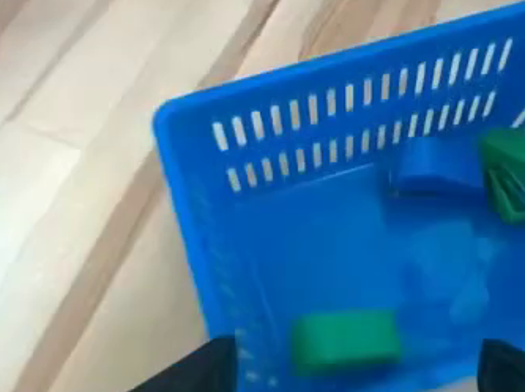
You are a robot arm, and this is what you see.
Input: How far forward is the blue basket at (439,255), measured from the fingertips along where the gripper points? Answer in a sentence.
Output: Ignoring sideways offset, the blue basket at (439,255) is ahead of the fingertips along the tool axis by 10.0 cm.
Input: How far to the left or right of where the gripper is pointing is the blue basket at (439,255)? Answer in a sentence.
Output: The sideways correction needed to align the end effector with the blue basket at (439,255) is 4.0 cm right.
